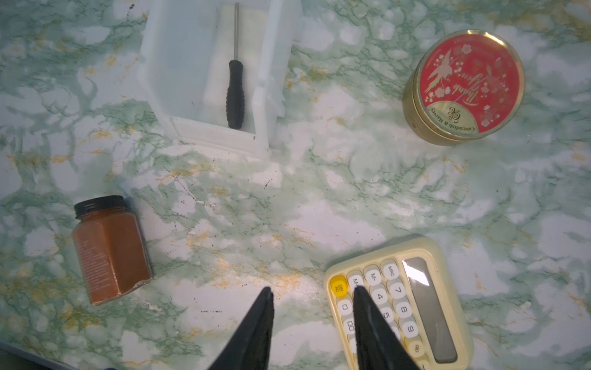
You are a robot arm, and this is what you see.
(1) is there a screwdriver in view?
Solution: Yes, there's one with a black handle lying in the white bin.
(2) For this image, determine the depth of the red-lidded tin at column 464, row 86. Answer in meters.
Solution: approx. 0.199 meters
(3) Need the closer of pixel column 97, row 303 and pixel column 100, row 112 to the camera.
Solution: pixel column 97, row 303
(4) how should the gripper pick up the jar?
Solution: Close the fingers gently around the sides of the jar's body rather than pulling on the lid, which could be loose.
(5) Estimate the distance between the camera and the yellow calculator at column 396, row 304. Answer in meters.
Solution: approx. 0.212 meters
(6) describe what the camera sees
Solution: A green and white marbled surface holds a white bin with a screwdriver in it, a round tin with a red lid, a jar of brownish-orange contents and a cream calculator. The dark gripper fingers come in from the bottom edge, close to the calculator.
